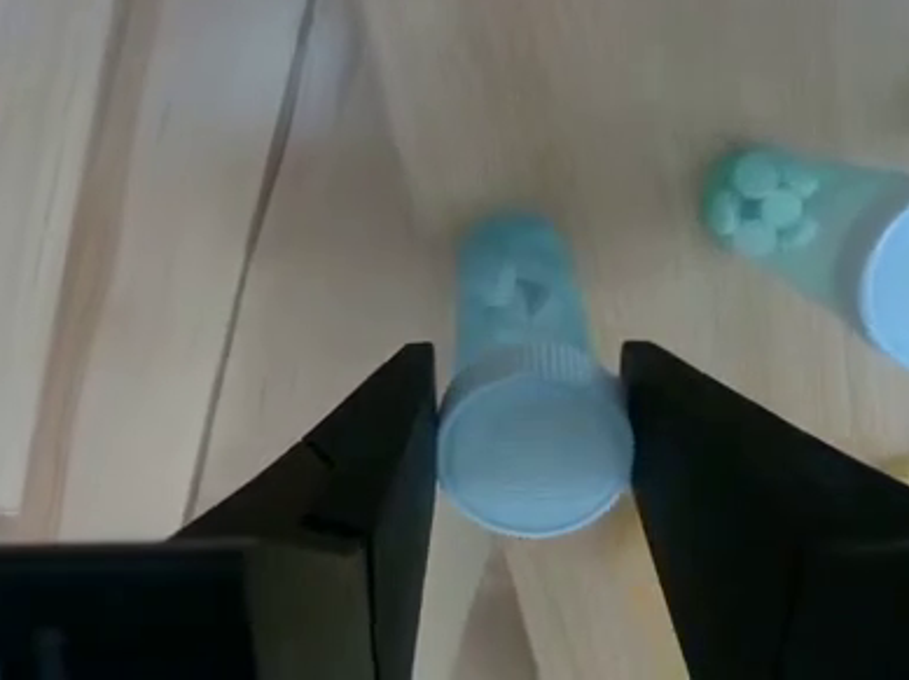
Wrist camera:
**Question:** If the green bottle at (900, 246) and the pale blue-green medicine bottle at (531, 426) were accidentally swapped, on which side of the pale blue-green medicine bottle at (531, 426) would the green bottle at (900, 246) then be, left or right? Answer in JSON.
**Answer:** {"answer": "left"}

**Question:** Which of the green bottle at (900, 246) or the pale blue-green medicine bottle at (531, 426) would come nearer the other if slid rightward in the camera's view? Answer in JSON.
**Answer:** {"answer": "the pale blue-green medicine bottle"}

